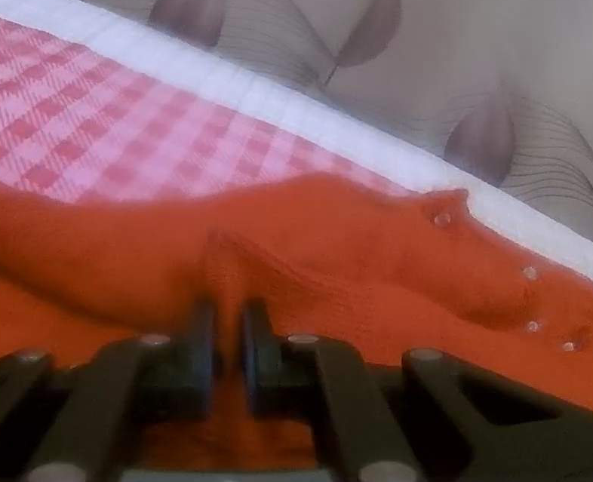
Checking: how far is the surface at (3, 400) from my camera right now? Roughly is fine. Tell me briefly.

0.07 m or so.

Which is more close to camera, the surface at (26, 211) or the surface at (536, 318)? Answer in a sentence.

That would be the surface at (26, 211).

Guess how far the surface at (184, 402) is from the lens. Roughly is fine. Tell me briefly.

0.09 m.

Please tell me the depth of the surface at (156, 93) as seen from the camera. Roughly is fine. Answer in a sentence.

That's 0.30 m.

